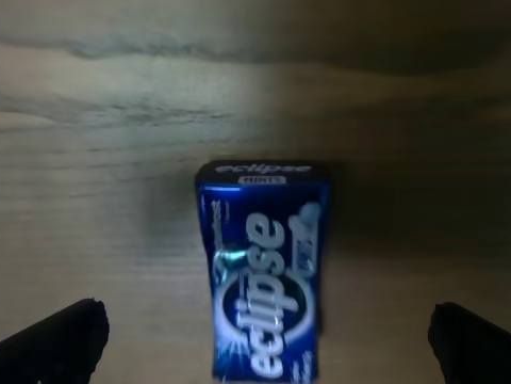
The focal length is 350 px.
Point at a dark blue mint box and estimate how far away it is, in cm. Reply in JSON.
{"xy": [263, 197], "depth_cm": 9.6}
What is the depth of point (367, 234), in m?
0.12
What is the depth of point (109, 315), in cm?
13.8
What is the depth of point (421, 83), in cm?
10.7
